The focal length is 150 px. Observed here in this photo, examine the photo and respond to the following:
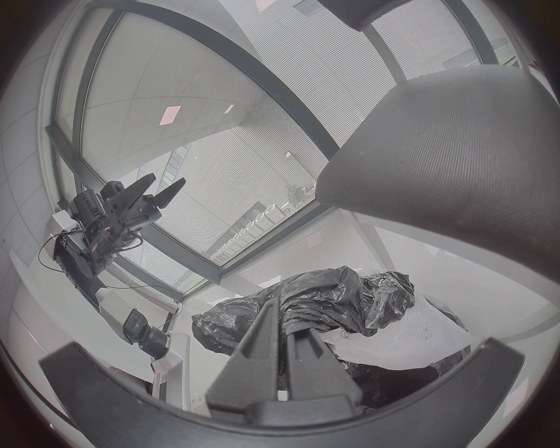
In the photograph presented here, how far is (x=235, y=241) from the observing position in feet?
3.860

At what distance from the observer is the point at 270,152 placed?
76.2 centimetres

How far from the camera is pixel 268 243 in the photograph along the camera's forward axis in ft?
3.505

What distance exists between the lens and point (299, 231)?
0.937m

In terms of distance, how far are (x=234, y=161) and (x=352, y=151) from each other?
2.548 ft

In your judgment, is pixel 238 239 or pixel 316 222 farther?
pixel 238 239

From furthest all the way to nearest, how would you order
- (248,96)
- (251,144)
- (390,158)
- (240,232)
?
(240,232) > (251,144) > (248,96) > (390,158)

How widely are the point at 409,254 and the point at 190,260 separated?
1480 mm

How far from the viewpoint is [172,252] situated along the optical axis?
1122mm

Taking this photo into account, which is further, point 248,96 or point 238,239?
point 238,239

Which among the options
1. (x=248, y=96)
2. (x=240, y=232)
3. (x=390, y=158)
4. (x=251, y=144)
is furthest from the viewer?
(x=240, y=232)

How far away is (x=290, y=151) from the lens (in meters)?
0.756

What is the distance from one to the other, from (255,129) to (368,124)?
2.193ft

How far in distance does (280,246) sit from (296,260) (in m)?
0.214

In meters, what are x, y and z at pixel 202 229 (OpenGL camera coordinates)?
(-0.600, -0.037, -1.117)

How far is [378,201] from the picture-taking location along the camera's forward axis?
10.5 centimetres

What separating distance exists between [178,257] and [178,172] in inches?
28.37

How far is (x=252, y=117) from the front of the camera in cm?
64.8

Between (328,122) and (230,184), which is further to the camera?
(230,184)

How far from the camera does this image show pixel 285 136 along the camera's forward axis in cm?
70.2

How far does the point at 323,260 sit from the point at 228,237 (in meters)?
0.781

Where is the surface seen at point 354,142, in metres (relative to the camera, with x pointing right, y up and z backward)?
(0.098, 0.107, -0.168)

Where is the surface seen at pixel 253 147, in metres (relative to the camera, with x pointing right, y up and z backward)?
(-0.137, 0.413, -0.750)
